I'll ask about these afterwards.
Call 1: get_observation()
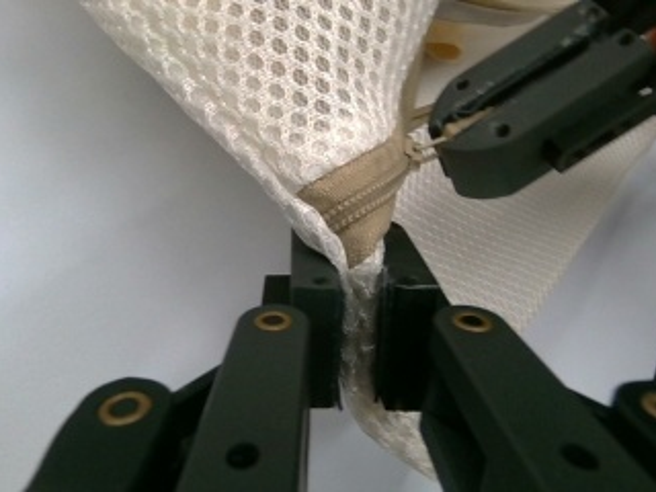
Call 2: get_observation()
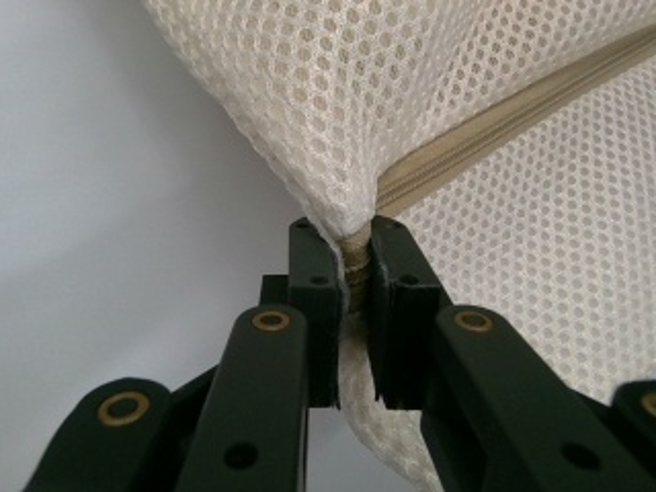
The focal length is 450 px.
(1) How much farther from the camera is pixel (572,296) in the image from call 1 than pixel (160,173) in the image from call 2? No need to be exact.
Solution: 0.06 m
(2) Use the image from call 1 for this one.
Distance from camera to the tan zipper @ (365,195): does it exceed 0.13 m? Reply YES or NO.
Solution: NO
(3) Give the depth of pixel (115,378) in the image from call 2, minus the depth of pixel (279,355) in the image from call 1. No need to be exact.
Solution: 0.06 m
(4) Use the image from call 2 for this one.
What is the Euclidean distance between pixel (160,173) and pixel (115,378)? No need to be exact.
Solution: 0.07 m
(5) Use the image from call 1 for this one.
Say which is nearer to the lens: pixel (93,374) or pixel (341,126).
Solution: pixel (341,126)
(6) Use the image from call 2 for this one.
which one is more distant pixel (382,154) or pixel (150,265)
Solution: pixel (150,265)
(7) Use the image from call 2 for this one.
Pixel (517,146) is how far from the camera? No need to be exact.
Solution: 0.17 m
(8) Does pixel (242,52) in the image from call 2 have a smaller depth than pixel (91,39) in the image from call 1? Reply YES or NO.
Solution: YES
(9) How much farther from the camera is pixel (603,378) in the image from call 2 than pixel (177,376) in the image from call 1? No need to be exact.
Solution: 0.03 m
